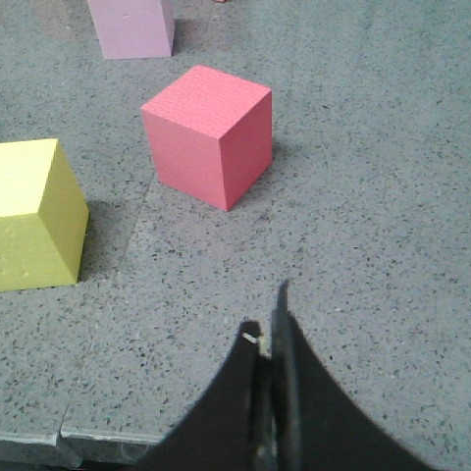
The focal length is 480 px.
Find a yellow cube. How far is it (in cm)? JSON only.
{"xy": [19, 208], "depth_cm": 24.3}
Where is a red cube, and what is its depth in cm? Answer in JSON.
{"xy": [208, 125], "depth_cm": 28.7}
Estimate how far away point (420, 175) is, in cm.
34.4
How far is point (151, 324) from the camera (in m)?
0.27
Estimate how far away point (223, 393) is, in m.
0.08
